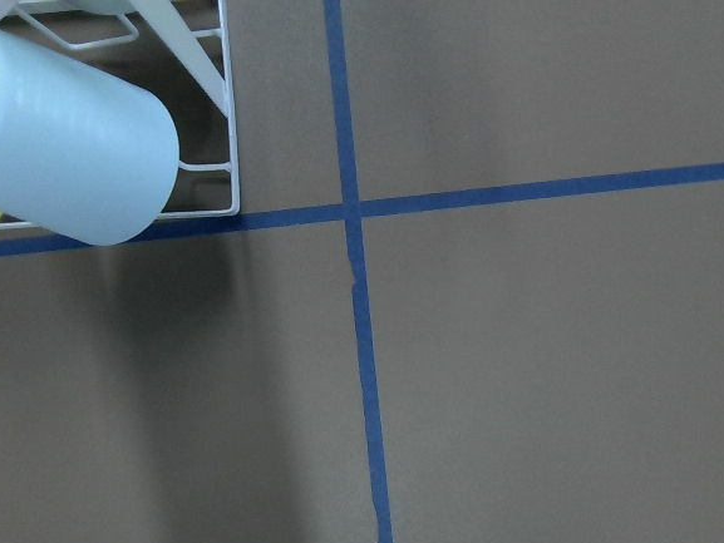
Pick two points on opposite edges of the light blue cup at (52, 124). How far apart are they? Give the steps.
Real span ≈ 6.4 cm
Edges: (16, 217), (77, 62)
Apparent span = √((77 - 16)² + (217 - 62)²) = 167 px
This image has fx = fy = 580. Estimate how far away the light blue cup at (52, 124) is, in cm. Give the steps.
Depth = focal length · real span / apparent span = 580 · 6.4 / 167 = 22.2 cm
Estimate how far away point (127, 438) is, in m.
0.353
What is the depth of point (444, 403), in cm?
35.0
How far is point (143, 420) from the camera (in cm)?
35.2
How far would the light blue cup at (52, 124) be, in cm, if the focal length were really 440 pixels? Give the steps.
Depth = focal length · real span / apparent span = 440 · 6.4 / 167 = 16.9 cm
